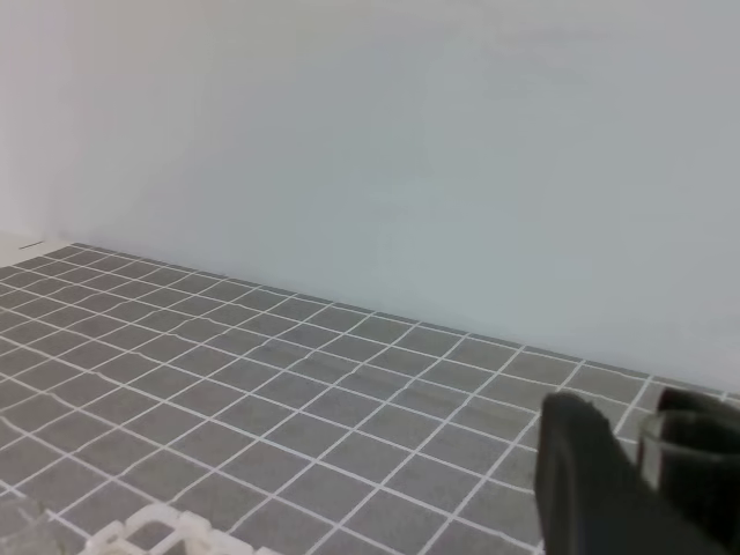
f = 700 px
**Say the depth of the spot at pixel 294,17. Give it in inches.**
Roughly 23.6 in.

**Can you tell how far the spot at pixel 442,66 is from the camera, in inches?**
About 21.1 in from the camera.

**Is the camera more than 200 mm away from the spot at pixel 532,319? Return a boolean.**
True

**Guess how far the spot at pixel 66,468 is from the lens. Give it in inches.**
17.4 in, roughly.

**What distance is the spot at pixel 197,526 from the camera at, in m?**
Approximately 0.280 m.

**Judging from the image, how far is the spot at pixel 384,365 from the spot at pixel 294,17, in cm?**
The distance is about 30.4 cm.

